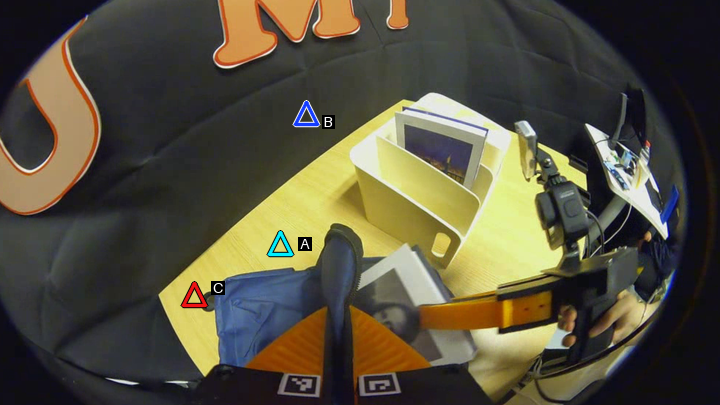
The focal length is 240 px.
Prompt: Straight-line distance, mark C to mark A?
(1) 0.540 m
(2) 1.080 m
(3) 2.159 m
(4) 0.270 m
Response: 4

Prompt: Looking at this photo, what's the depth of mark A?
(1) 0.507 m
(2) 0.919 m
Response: 1

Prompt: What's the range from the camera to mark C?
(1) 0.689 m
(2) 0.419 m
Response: 2

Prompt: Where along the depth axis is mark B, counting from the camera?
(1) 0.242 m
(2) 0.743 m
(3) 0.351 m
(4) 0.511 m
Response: 4

